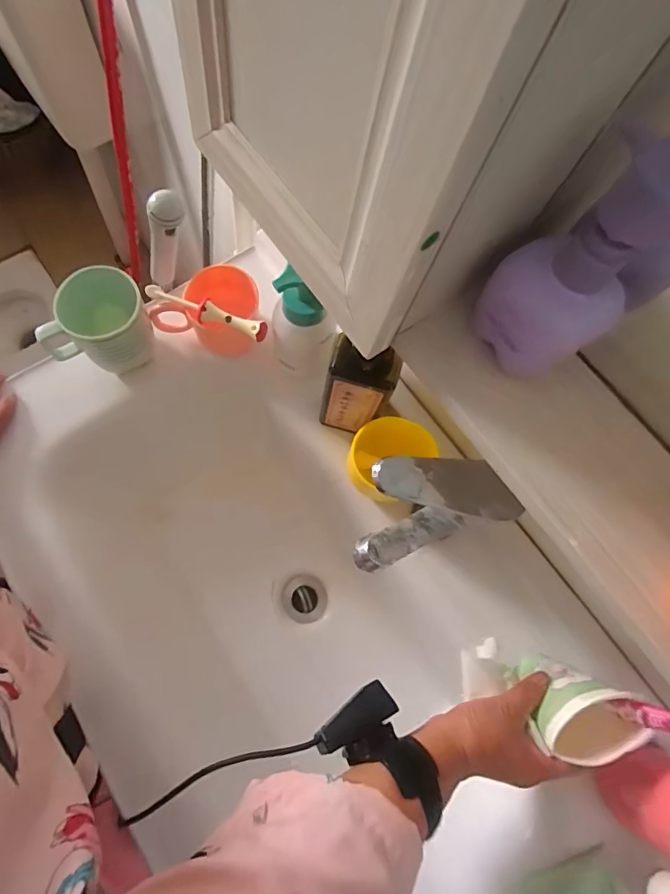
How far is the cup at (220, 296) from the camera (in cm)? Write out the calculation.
Opposite edges: (148, 309), (259, 309)
Real size across the view ≈ 12.5 cm
Size in the image = 259 − 148 = 111 px
Focal length ≈ 470 px
Depth = focal length × real size / size in the image = 470 × 12.5 / 111 = 52.9 cm
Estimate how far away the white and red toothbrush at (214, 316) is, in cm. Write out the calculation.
Opposite edges: (144, 289), (267, 334)
Real size across the view ≈ 13.6 cm
Size in the image = √((267 − 144)² + (334 − 289)²) = 131 px
Depth = focal length × real size / size in the image = 470 × 13.6 / 131 = 48.8 cm
